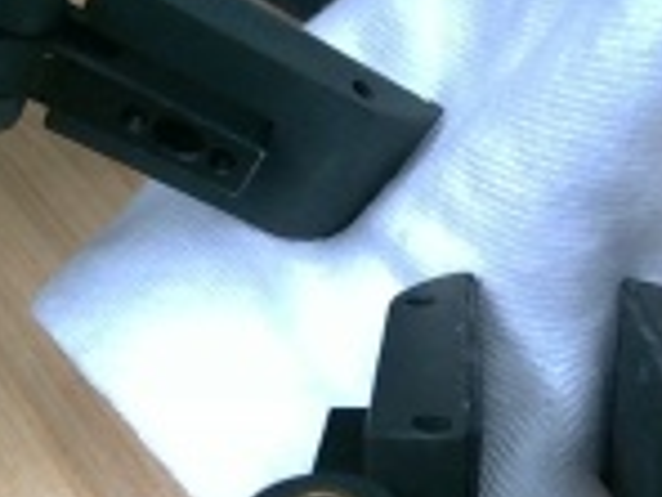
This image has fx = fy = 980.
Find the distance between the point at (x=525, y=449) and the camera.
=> 9.5 cm from the camera.
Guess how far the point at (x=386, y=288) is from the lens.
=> Estimated at 10.9 cm.
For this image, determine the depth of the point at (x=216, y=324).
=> That's 11.7 cm.
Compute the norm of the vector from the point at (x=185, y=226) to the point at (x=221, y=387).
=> About 2.3 cm.
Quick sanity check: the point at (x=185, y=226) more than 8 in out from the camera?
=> Nope
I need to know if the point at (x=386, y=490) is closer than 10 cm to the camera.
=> Yep
